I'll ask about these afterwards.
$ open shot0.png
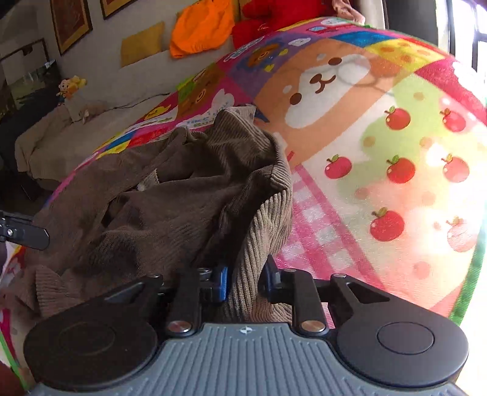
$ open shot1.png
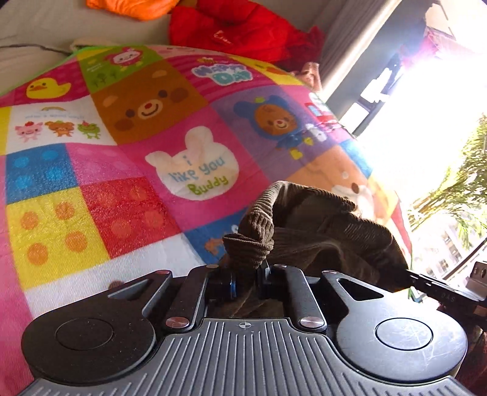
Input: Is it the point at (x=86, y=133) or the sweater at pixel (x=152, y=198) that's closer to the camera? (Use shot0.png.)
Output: The sweater at pixel (x=152, y=198).
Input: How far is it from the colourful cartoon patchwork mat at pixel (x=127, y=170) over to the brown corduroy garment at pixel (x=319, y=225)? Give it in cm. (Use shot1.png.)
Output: It's about 24.5 centimetres.
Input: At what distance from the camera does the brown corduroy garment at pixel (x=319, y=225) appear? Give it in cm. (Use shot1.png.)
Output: About 15.7 centimetres.
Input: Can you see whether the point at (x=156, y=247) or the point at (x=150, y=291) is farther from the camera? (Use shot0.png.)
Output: The point at (x=156, y=247) lies farther out.
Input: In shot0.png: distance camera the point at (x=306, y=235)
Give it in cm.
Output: About 17.7 centimetres from the camera.
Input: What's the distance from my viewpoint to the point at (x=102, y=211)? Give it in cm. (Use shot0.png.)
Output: Depth: 21.9 centimetres.
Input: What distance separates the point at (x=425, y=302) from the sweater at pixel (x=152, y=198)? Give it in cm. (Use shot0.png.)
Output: 21.8 centimetres
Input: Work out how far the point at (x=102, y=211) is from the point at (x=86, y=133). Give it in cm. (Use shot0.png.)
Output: I'd say 113.8 centimetres.
